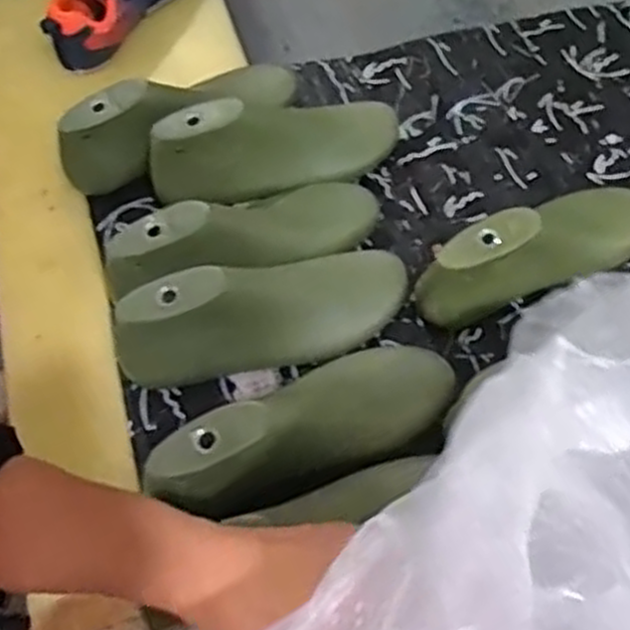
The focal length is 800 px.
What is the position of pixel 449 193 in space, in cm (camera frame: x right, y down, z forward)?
(12.3, -11.2, 71.5)

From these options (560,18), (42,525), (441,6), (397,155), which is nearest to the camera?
(42,525)

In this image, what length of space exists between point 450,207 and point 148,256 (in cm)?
27.3

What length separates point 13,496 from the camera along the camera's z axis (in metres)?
0.368

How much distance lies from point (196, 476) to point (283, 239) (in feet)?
0.643

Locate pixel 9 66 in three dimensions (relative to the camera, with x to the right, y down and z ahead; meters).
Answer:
(-0.327, -0.268, 0.855)

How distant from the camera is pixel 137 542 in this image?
0.366 metres

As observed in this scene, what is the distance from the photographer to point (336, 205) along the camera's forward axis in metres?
0.656

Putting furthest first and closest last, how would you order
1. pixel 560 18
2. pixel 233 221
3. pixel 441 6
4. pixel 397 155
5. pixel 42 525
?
1. pixel 441 6
2. pixel 560 18
3. pixel 397 155
4. pixel 233 221
5. pixel 42 525

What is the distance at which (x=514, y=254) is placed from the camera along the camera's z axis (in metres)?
0.595

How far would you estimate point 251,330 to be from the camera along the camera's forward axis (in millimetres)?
593

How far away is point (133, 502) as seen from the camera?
372 millimetres

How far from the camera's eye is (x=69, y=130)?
656 mm

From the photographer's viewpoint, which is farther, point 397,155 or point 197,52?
point 197,52

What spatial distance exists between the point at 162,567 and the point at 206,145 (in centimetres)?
38.0

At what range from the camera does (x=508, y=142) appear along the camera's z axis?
29.13 inches

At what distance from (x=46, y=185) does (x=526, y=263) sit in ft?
1.466

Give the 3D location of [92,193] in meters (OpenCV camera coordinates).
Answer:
(-0.195, -0.109, 0.713)

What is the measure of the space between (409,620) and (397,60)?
2.059ft

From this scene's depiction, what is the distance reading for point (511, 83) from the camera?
772 millimetres

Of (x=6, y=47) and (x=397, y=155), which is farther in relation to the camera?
(x=6, y=47)

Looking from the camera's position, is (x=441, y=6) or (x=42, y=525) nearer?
(x=42, y=525)

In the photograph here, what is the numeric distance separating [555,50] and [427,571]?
66.8cm
